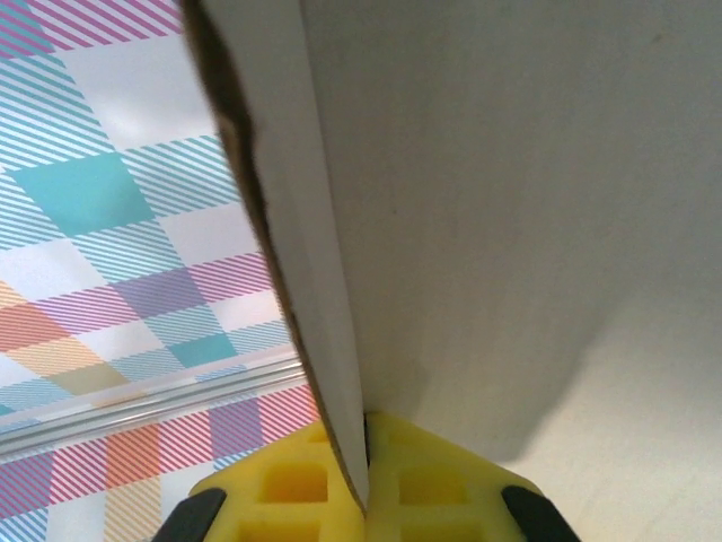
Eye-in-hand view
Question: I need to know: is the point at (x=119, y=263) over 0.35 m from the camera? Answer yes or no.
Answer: yes

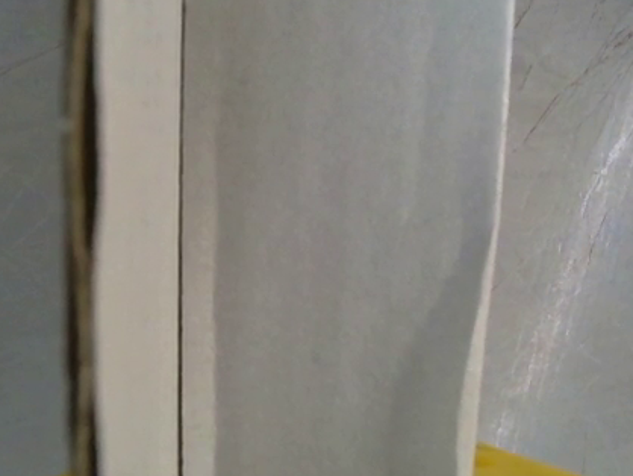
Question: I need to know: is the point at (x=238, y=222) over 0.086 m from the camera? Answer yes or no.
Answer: no

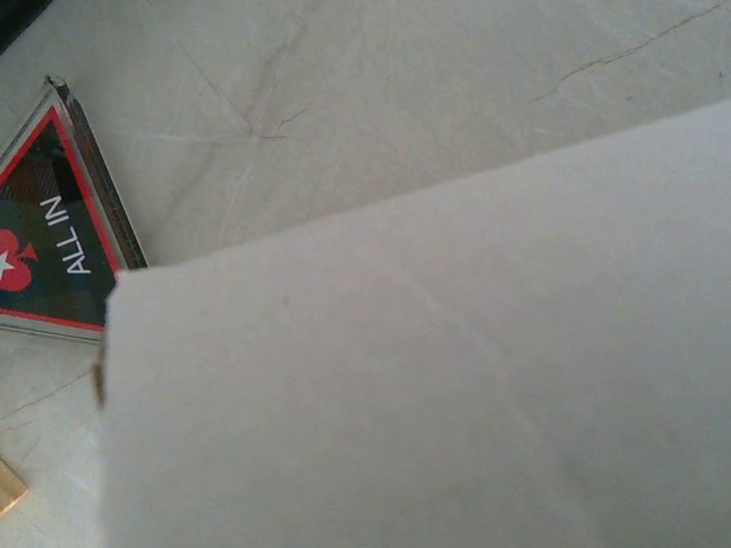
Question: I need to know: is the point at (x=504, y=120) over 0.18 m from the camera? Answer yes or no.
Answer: no

